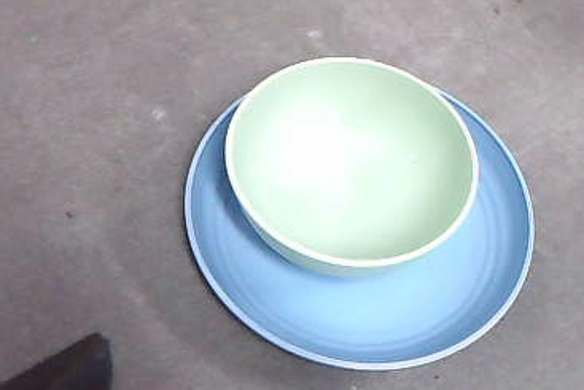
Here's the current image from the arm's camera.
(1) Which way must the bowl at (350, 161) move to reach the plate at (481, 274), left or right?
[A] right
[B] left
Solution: [A]
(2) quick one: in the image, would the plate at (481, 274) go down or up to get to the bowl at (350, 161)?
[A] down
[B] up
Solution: [B]
